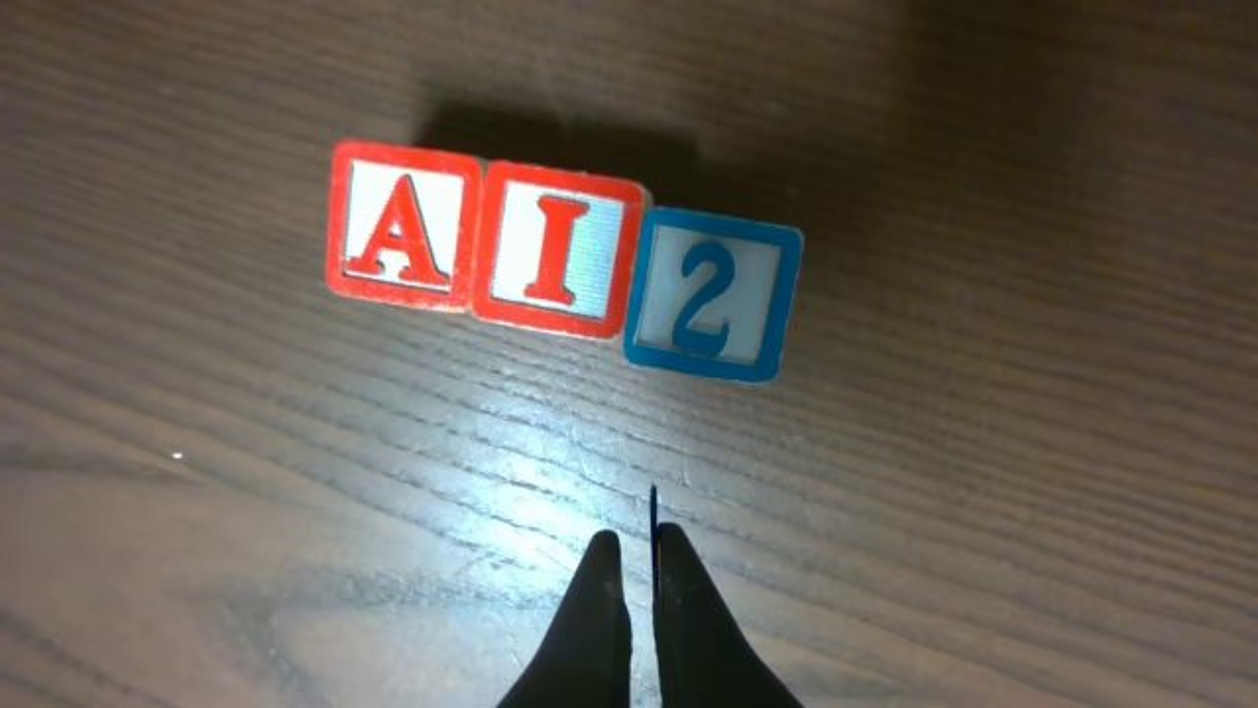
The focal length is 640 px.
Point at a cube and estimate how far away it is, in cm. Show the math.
Pixel: (561, 217)
Opposite edges: (545, 331), (570, 172)
Size in pixels = sqrt((570 - 545)**2 + (331 - 172)**2) = 161 px
Actual size ~ 3.0 cm
Depth = focal length * actual size / size in pixels = 640 * 3.0 / 161 = 11.9 cm
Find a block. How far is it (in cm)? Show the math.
Pixel: (718, 262)
Opposite edges: (633, 282), (792, 309)
Size in pixels = sqrt((792 - 633)**2 + (309 - 282)**2) = 161 px
Actual size ~ 3.0 cm
Depth = focal length * actual size / size in pixels = 640 * 3.0 / 161 = 11.9 cm
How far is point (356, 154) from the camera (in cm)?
12.0
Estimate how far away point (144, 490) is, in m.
0.17
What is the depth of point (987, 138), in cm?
13.6
